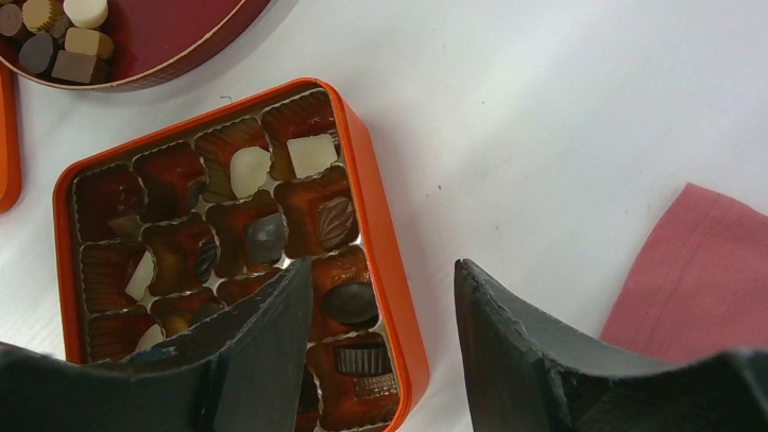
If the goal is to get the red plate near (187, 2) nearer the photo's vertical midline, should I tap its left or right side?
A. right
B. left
B
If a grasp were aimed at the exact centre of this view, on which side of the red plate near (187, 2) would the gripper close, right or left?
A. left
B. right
B
